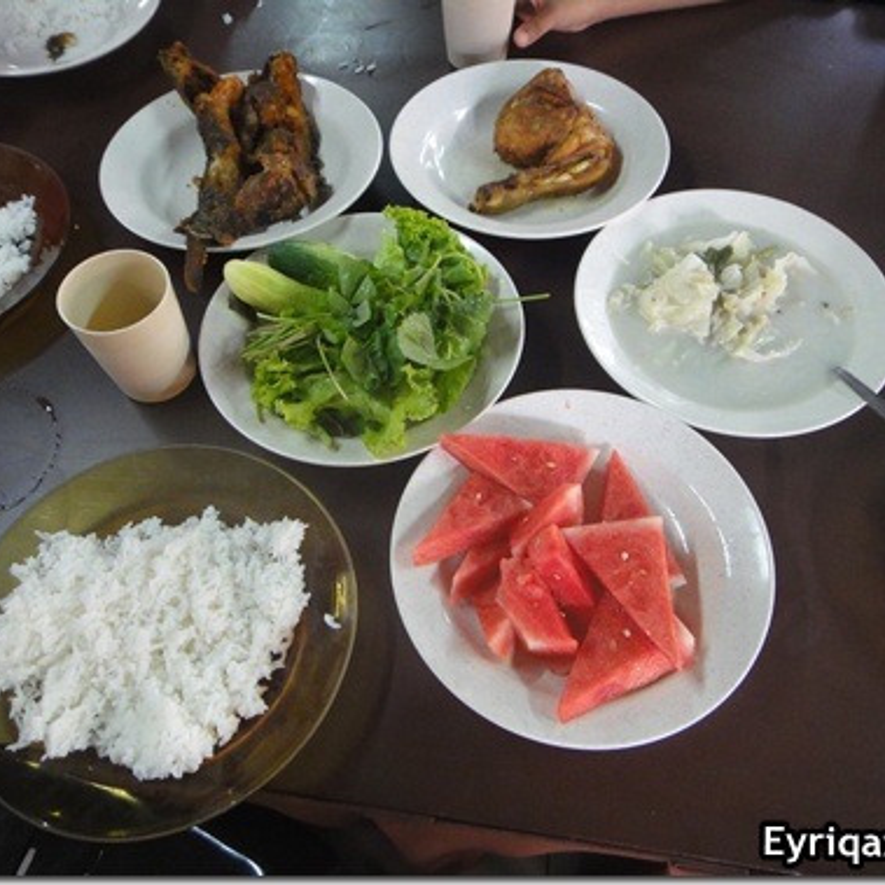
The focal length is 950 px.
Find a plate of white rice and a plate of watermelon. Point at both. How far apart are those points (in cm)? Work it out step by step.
Plate of white rice: at (150, 643), depth ~ 52.1 cm
Plate of watermelon: at (582, 568), depth ~ 53.1 cm
Gap in the image plane ~ 24.1 cm
Depth gap = 53.1 - 52.1 = 1.0 cm
Straight-line distance = sqrt(gap in the image plane**2 + depth gap**2) = sqrt(24.1**2 + 1.0**2) = 24.1 cm
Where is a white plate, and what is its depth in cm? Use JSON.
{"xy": [690, 526], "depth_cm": 55.6}
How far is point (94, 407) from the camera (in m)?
0.641
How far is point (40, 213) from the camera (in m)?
0.714
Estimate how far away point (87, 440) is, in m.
0.627
